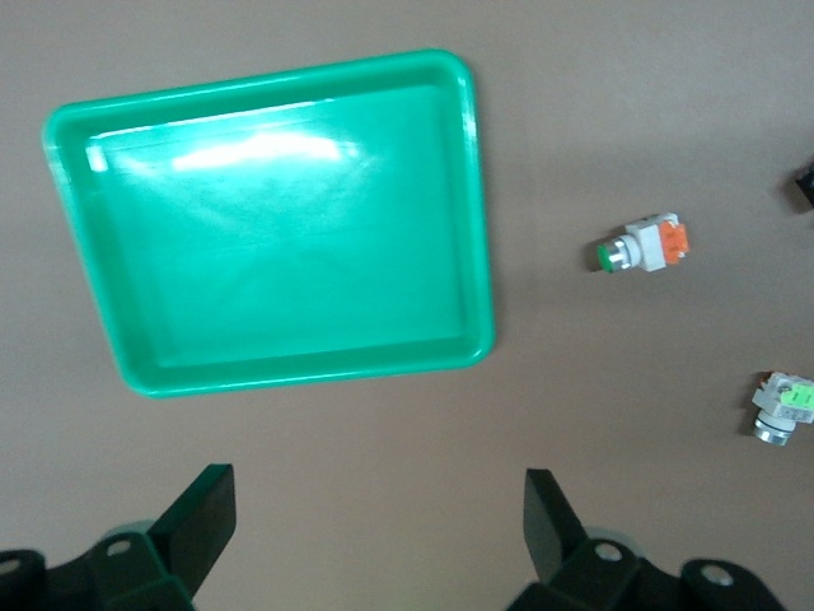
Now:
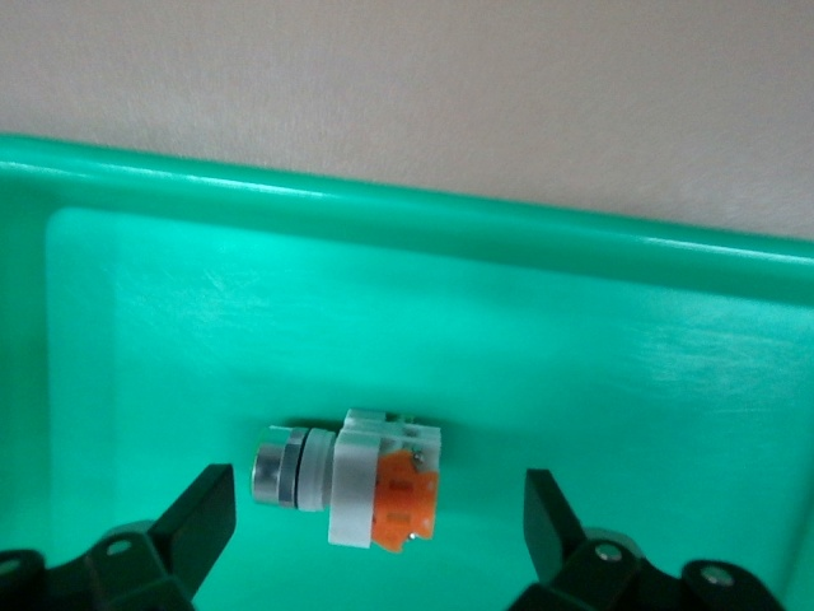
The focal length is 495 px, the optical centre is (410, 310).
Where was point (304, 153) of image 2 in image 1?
[177, 81]
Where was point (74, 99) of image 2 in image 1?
[78, 85]
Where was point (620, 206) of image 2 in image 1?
[313, 65]
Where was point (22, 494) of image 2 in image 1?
[111, 267]
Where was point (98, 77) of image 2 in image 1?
[85, 73]
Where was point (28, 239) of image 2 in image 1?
[79, 151]
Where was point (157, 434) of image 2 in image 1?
[158, 228]
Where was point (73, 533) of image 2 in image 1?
[137, 286]
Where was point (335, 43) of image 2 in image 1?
[173, 30]
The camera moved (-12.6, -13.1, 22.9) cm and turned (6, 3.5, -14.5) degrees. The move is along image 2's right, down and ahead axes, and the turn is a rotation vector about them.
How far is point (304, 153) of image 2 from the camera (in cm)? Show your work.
Match in image 1: (177, 81)
Lens distortion: small
Corrected for the turn = (177, 81) rotated by (-6, -3.5, 14.5) degrees = (209, 83)
Shift in x = 209 - 304 = -95 px
Pixels from centre = 209 - 410 = -201 px
Depth = (focal length * move right - pixels from centre * move ahead) / shift = (495 * (-12.6) - (-201) * 22.9) / (-95) = (-6237 - (-4602.9)) / (-95) = -1634.1 / (-95) = 17.2 cm
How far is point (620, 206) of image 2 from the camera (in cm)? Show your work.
Match in image 1: (313, 65)
Lens distortion: small
Corrected for the turn = (313, 65) rotated by (-6, -3.5, 14.5) degrees = (343, 105)
Shift in x = 343 - 620 = -277 px
Pixels from centre = 343 - 410 = -67 px
Depth = (focal length * move right - pixels from centre * move ahead) / shift = (495 * (-12.6) - (-67) * 22.9) / (-277) = (-6237 - (-1534.3)) / (-277) = -4702.7 / (-277) = 17.0 cm
